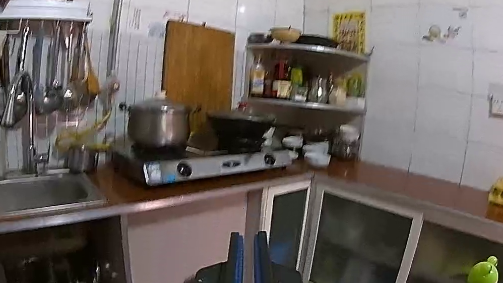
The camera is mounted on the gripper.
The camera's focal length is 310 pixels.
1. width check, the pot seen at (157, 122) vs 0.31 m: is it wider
Nope.
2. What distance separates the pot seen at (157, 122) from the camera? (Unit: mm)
Estimated at 1086 mm.
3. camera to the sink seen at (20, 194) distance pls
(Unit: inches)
32.1 in from the camera.
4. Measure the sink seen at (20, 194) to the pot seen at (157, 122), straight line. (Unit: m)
It comes to 0.553 m.
